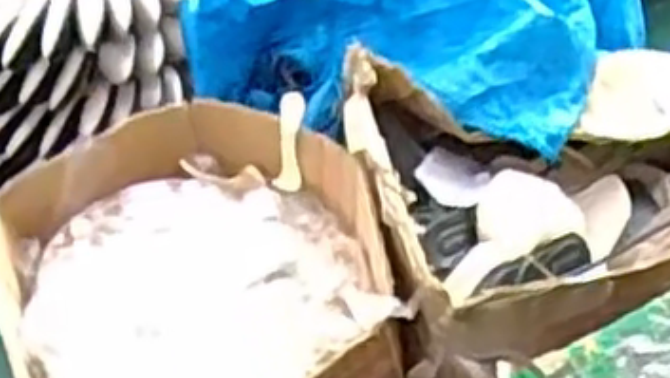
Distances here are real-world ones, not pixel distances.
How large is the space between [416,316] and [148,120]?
1.472 ft

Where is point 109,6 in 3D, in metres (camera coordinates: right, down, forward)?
(-0.300, -0.243, 1.607)

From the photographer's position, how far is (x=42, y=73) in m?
1.60

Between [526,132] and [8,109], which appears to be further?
[8,109]

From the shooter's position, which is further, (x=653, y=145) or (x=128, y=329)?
(x=653, y=145)

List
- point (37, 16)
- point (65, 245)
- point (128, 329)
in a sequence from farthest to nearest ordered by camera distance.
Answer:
point (37, 16) > point (65, 245) > point (128, 329)

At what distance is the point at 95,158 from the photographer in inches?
55.75

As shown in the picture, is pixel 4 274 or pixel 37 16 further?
pixel 37 16

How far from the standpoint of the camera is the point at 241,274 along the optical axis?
4.348 ft

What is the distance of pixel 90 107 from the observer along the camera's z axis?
1674mm

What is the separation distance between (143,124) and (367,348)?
1.424ft

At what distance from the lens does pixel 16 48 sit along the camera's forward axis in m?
1.58

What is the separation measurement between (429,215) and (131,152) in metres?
0.36

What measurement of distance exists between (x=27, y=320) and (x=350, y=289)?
1.132 ft

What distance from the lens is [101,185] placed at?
4.690 feet

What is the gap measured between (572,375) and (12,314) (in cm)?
70.1

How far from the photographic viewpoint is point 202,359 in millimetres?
1233

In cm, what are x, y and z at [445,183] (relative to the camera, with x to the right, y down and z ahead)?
(13.1, -0.7, 141.0)

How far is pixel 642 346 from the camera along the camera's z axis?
832 mm

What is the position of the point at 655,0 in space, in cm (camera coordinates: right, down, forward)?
(58.2, -34.1, 212.1)

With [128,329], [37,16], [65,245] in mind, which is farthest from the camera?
[37,16]

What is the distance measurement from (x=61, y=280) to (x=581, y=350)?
70.2 cm

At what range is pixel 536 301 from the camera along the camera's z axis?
110.1 cm
